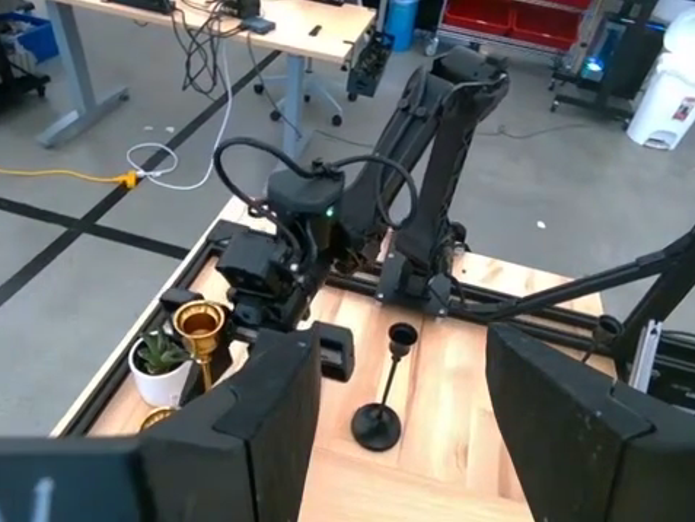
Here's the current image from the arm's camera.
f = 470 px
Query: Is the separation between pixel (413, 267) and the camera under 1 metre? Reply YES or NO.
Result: YES
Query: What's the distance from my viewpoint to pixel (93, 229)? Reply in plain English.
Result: The camera is separated from pixel (93, 229) by 2.10 metres.
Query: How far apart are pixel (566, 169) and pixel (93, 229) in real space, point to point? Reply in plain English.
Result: distance from pixel (566, 169) to pixel (93, 229) is roughly 2.77 metres
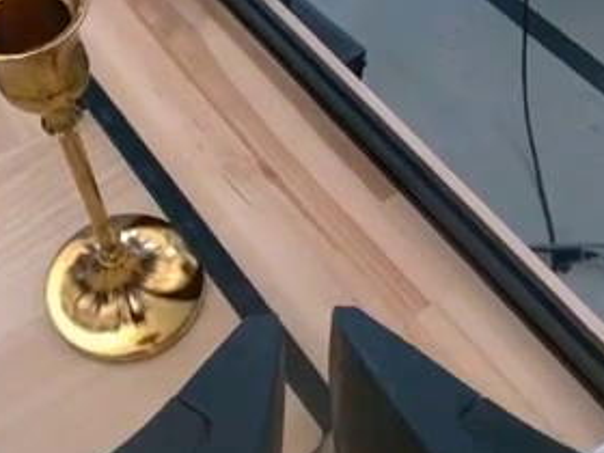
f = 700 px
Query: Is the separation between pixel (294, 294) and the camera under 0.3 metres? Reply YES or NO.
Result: NO
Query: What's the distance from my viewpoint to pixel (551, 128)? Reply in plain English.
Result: The camera is separated from pixel (551, 128) by 1.61 metres.
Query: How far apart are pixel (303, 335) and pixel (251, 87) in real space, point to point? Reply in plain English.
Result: distance from pixel (303, 335) to pixel (251, 87) is roughly 0.21 metres
